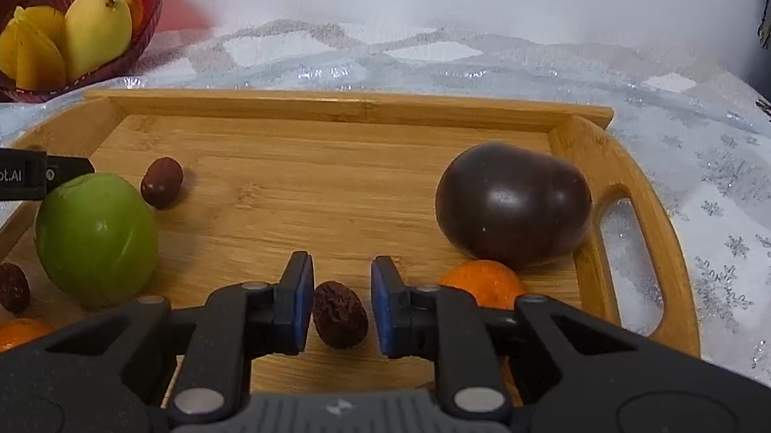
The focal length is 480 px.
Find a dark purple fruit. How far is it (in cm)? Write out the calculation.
Pixel: (515, 214)
Endpoints: (494, 261), (531, 150)
Size in the image = √((531 − 494)² + (261 − 150)²) = 117 px
Real size ≈ 4.4 cm
Depth = focal length × real size ÷ size in the image = 480 × 4.4 ÷ 117 = 18.1 cm
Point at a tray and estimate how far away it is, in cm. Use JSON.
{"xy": [347, 108], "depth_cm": 30.2}
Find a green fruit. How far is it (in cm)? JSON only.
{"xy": [95, 240], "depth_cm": 17.3}
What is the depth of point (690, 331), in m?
0.125
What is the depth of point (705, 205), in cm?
22.6
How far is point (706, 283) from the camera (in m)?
0.180
